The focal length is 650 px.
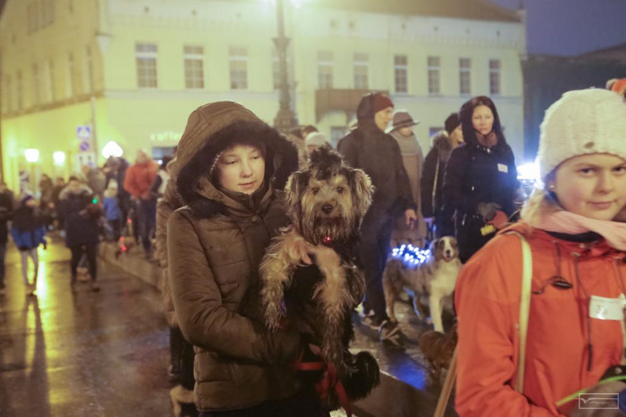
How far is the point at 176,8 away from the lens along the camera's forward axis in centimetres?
3075

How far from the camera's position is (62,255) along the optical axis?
17.6 meters

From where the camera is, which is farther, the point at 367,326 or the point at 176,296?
the point at 367,326

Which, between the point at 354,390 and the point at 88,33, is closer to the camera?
the point at 354,390

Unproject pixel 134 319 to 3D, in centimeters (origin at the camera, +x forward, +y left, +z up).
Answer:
(914, 251, -156)

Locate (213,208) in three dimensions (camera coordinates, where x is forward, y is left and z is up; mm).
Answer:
(2561, 392, 0)

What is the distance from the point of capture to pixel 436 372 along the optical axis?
4.93m

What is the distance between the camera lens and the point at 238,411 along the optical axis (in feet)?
8.23

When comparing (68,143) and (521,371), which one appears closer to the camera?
(521,371)

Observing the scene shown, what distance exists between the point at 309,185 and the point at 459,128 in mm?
4919

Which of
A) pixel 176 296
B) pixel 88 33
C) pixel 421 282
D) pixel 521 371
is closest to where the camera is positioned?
pixel 521 371

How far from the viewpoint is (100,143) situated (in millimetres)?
30359

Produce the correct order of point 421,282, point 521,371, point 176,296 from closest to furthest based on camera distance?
point 521,371 < point 176,296 < point 421,282

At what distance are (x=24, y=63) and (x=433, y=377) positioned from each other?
40029mm

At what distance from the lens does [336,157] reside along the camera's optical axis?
2820 millimetres

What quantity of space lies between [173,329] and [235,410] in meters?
3.20

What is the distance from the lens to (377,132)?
6.41m

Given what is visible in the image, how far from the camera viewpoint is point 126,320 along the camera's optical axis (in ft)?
29.8

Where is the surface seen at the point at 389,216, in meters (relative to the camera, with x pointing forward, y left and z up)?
(6.46, -0.76, -0.08)

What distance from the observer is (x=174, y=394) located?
465 cm

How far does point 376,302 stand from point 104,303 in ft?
18.6

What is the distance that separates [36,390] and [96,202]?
6145 millimetres

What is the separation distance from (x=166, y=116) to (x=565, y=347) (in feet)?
100
